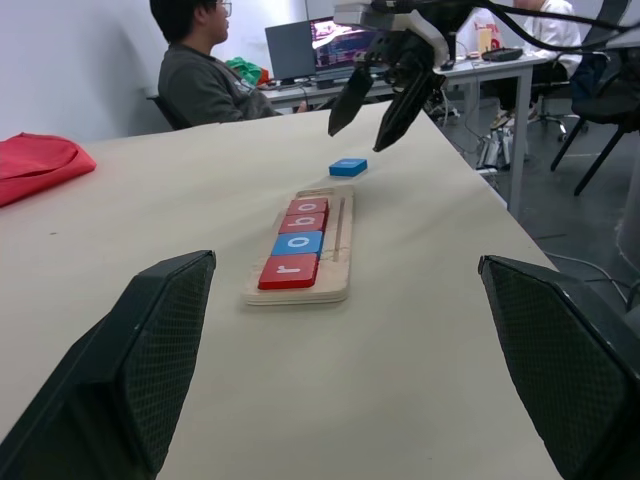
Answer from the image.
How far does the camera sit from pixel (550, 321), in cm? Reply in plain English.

The distance from the camera to pixel (550, 321) is 7 centimetres.

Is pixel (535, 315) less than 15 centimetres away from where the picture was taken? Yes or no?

yes

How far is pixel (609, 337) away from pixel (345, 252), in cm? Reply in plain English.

Pixel (609, 337) and pixel (345, 252) are 18 centimetres apart.

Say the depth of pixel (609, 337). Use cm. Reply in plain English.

The camera sees pixel (609, 337) at a depth of 6 centimetres.

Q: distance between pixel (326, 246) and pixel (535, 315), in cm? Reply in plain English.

The estimated distance from pixel (535, 315) to pixel (326, 246) is 17 centimetres.

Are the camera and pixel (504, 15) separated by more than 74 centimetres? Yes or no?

no

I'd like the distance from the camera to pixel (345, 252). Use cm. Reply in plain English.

In camera coordinates, pixel (345, 252) has a depth of 23 centimetres.

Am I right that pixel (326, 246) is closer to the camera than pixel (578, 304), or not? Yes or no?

no

